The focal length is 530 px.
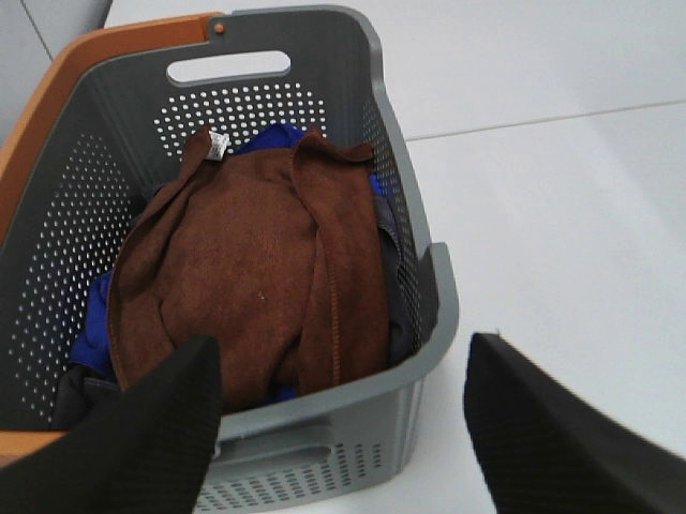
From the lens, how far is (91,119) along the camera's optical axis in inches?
18.49

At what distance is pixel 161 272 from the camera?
38.5 centimetres

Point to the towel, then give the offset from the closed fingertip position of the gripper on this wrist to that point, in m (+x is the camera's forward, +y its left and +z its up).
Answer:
(248, 277), offset (0.226, 0.061, 0.003)

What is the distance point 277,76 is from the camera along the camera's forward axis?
0.51m

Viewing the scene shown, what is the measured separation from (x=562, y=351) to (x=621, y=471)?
41.2 centimetres

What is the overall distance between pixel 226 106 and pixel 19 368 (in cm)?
30.3

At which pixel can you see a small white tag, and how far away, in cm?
(217, 145), 51.7 cm

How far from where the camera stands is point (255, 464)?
0.28 metres

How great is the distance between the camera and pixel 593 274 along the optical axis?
495 mm

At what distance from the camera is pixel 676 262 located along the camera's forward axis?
49.9cm

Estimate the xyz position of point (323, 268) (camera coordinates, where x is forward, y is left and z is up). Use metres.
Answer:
(0.350, 0.012, -0.023)

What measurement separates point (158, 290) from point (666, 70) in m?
0.69

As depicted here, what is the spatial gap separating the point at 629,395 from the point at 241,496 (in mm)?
303

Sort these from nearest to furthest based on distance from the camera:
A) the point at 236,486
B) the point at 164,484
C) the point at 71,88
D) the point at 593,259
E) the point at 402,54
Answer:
the point at 164,484 → the point at 236,486 → the point at 71,88 → the point at 593,259 → the point at 402,54

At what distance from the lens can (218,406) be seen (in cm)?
11.7

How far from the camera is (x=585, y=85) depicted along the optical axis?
0.69 meters

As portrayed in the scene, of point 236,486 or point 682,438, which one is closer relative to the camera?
point 236,486

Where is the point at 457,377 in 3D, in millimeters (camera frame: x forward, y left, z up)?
(436, -95, -118)

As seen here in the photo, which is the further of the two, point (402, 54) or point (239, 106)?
point (402, 54)

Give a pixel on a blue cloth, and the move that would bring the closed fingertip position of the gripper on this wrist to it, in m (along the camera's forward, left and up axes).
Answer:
(268,137), offset (0.419, 0.074, 0.130)

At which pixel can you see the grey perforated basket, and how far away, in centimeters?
(322, 63), 50.0 centimeters
